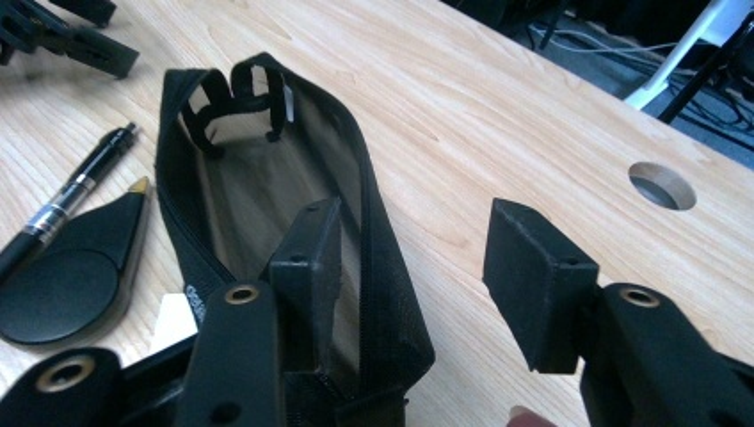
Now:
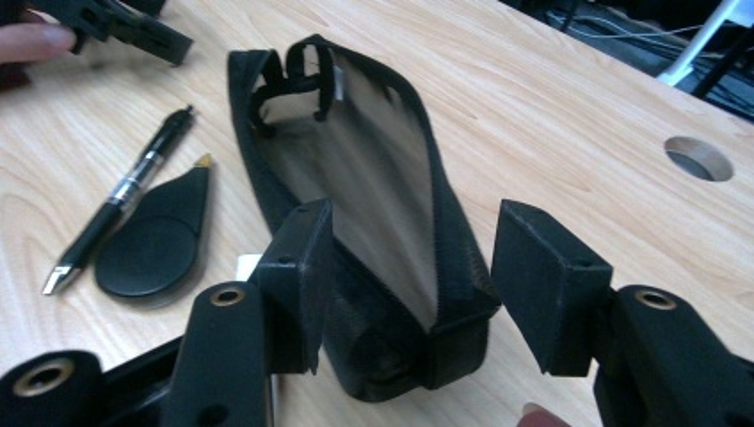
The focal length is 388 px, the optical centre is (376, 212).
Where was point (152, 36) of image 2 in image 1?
[89, 48]
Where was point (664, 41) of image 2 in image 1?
[641, 57]
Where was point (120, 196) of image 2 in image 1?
[38, 225]
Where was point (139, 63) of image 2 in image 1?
[81, 74]
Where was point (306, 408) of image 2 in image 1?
out of view
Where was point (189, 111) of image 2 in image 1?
[130, 129]
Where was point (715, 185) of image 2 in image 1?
[677, 214]
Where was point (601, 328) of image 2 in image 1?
on the gripper
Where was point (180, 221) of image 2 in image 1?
[102, 254]
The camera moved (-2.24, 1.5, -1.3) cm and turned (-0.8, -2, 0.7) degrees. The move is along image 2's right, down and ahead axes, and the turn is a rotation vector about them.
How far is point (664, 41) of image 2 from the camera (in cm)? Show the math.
In image 1: (641, 57)
Lens distortion: small
With the camera's turn undone = (641, 57) rotated by (0.8, 2, -0.7) degrees = (661, 43)
Disparity in x = 661 − 664 = -3 px, too small to triangulate
Depth by eye ≈ 160.9 cm
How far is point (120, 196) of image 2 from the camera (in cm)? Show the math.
In image 1: (38, 225)
Lens distortion: small
With the camera's turn undone = (38, 225) rotated by (0.8, 2, -0.7) degrees = (61, 223)
Disparity in x = 61 − 120 = -59 px
Pixels from centre = 61 − 376 = -315 px
Depth = (focal length × move right − pixels from centre × move ahead) ÷ disparity = (388 × (-2.24) − (-315) × (-1.3)) ÷ (-59) = (-869.12 − 409.5) ÷ (-59) = -1278.62 ÷ (-59) = 21.7 cm
